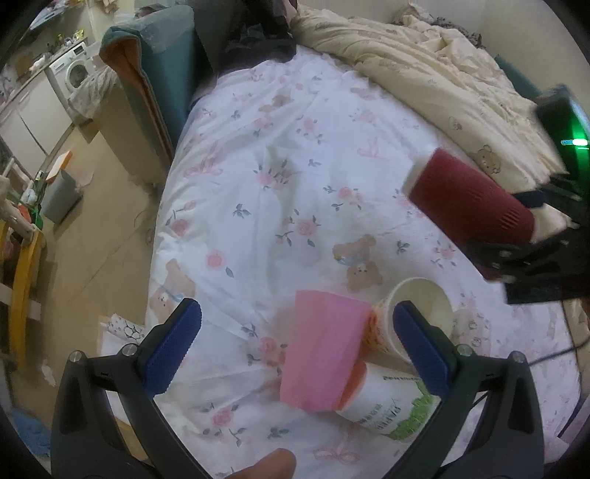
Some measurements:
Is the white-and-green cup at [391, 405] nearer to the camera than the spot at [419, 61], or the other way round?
The white-and-green cup at [391, 405].
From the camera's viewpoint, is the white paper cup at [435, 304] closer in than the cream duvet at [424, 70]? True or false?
True.
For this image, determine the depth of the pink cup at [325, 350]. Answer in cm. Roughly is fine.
About 15 centimeters.
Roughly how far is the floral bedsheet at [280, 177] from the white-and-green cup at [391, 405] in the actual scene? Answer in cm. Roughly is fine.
About 27 centimeters.
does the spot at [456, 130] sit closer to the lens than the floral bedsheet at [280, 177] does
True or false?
False.
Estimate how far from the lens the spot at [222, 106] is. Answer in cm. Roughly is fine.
About 31 centimeters.
